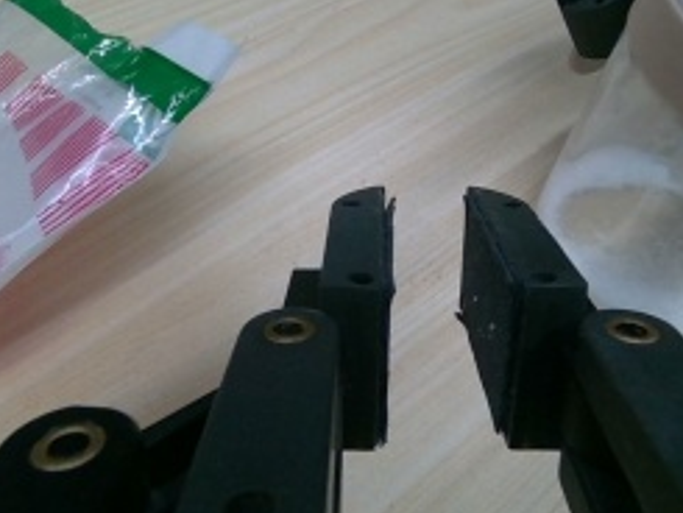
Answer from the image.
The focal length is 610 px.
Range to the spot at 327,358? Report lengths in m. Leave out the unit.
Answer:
0.071
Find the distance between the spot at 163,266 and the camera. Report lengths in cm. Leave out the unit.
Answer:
18.4
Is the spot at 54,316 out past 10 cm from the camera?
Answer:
Yes.
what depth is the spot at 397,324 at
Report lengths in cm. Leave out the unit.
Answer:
17.7
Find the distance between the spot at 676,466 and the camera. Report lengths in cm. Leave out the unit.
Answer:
5.3
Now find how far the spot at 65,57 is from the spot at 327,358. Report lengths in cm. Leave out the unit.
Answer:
12.0
